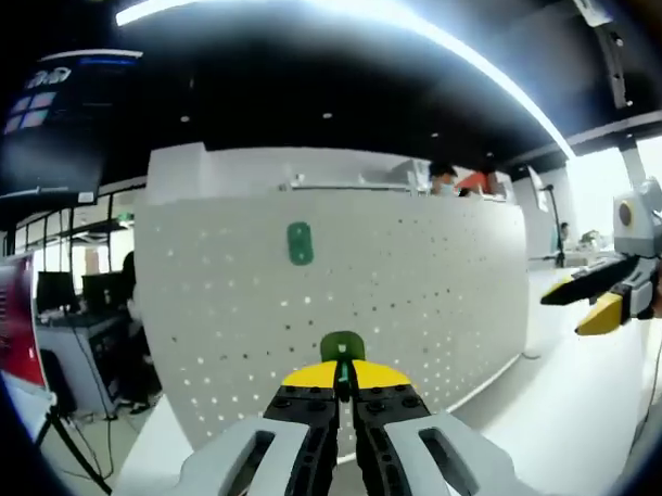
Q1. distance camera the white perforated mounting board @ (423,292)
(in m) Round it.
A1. 0.3 m

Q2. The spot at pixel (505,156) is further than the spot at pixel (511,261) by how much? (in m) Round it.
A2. 2.8 m

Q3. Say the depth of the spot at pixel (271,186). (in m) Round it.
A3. 2.6 m

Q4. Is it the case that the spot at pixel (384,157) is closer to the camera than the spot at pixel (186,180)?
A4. no

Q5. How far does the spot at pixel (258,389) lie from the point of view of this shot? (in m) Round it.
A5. 0.2 m

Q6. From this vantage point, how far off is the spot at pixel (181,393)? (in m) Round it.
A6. 0.2 m

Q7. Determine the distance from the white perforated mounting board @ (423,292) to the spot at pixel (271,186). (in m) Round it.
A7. 2.6 m

